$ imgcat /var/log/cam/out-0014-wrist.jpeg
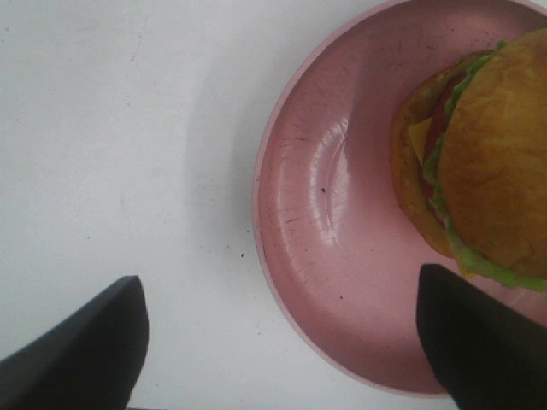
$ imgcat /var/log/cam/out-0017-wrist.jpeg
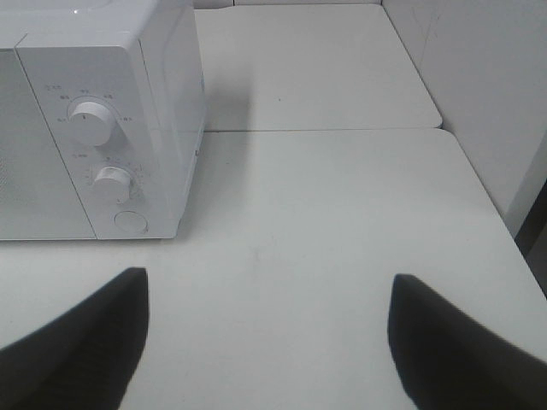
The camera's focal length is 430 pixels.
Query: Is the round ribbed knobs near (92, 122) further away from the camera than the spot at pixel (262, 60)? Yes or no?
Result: No
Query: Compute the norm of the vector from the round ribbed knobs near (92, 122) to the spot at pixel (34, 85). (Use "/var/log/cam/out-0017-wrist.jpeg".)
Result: 5.4 centimetres
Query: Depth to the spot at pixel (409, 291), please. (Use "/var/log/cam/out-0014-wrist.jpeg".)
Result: 24.7 centimetres
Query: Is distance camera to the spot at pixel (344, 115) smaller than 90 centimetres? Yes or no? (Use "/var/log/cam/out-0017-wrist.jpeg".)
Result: Yes
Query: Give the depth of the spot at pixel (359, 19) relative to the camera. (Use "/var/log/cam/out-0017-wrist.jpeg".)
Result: 93.2 centimetres
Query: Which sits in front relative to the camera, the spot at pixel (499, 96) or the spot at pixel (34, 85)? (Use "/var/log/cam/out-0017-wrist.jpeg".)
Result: The spot at pixel (34, 85)
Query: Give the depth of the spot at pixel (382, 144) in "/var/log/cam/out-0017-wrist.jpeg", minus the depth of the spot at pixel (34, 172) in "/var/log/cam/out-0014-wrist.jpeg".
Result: 41.6 centimetres
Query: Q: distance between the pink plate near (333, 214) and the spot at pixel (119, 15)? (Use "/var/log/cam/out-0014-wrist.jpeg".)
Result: 14.6 centimetres
